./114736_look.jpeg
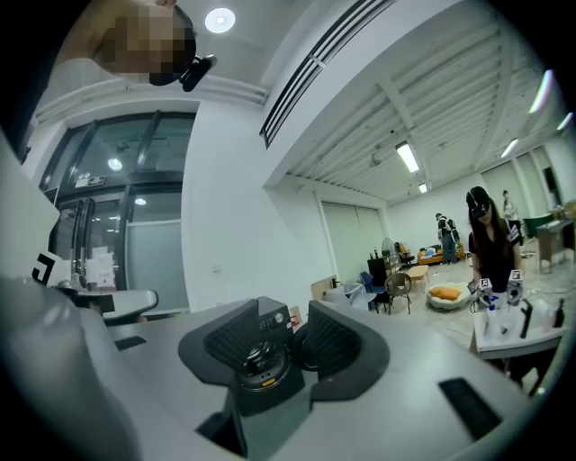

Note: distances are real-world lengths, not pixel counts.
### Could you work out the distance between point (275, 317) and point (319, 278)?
1.46 metres

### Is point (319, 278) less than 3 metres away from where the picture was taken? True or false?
true

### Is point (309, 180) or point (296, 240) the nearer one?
point (296, 240)

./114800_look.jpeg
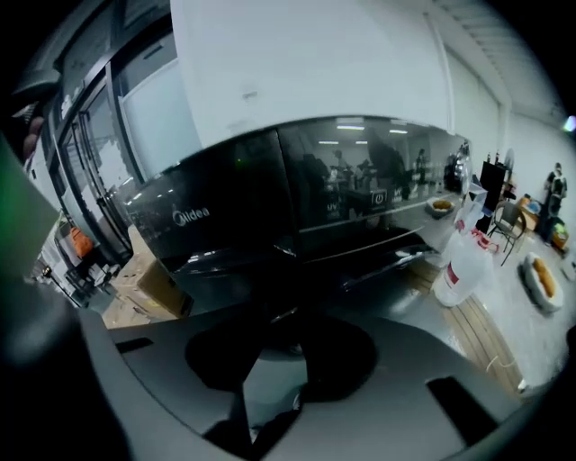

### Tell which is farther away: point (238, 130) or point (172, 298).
point (172, 298)

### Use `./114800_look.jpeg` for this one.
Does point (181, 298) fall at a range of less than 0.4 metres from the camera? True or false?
false

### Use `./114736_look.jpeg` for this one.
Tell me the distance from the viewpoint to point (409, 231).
4.09 metres

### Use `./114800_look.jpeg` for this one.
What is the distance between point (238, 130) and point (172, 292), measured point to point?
1.01 metres

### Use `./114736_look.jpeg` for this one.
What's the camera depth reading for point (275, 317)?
0.83 metres

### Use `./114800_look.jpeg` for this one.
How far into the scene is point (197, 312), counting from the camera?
0.82 metres

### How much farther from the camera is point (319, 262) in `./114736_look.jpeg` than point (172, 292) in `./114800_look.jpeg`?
1.51 metres

